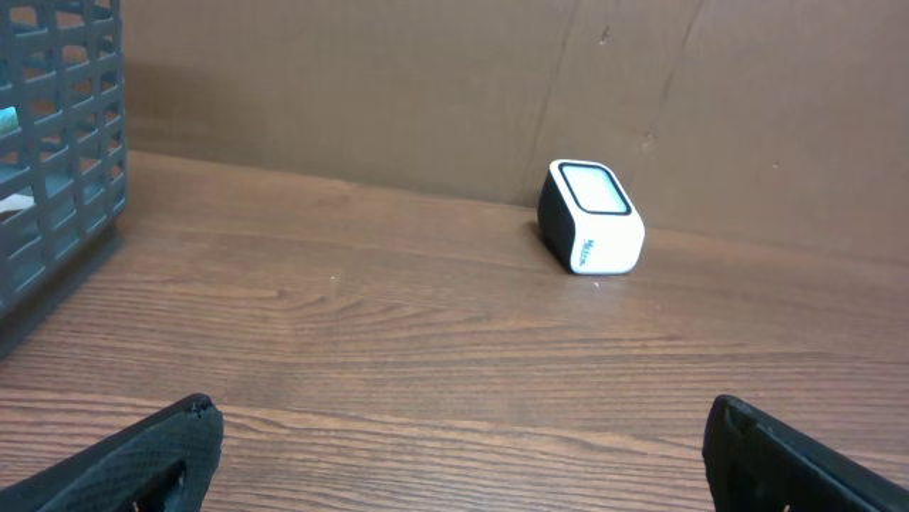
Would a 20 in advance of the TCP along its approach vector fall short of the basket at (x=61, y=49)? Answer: nope
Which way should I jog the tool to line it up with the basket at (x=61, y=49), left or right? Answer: left
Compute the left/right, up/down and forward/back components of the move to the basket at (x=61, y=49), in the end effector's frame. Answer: left 9.0 in / up 2.5 in / forward 8.7 in
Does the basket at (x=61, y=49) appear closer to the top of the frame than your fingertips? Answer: yep
